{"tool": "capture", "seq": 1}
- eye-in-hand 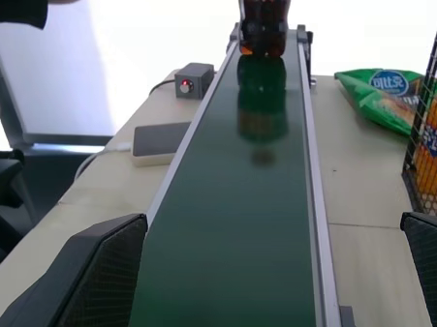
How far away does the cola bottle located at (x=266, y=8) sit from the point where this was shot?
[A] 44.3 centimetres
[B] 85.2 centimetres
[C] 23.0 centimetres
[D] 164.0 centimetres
[A] 44.3 centimetres
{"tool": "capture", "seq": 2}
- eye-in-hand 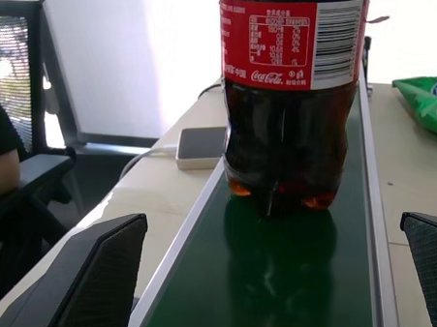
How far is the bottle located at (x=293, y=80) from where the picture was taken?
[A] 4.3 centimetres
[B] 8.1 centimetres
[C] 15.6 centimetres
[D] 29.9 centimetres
[C] 15.6 centimetres
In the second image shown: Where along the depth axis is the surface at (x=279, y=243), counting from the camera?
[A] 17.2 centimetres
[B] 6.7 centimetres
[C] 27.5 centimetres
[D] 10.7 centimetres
[A] 17.2 centimetres
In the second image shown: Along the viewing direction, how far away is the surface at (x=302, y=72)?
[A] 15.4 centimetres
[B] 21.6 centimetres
[A] 15.4 centimetres
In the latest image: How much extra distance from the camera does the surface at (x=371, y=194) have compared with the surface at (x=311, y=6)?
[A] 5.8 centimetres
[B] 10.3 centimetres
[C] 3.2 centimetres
[A] 5.8 centimetres
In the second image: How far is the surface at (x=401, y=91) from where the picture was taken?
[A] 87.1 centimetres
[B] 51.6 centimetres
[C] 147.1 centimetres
[B] 51.6 centimetres
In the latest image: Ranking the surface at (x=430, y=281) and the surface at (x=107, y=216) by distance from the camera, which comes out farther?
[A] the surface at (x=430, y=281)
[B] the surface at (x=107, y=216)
[B] the surface at (x=107, y=216)
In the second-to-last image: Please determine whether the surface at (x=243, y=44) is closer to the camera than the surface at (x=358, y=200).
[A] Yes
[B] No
[B] No
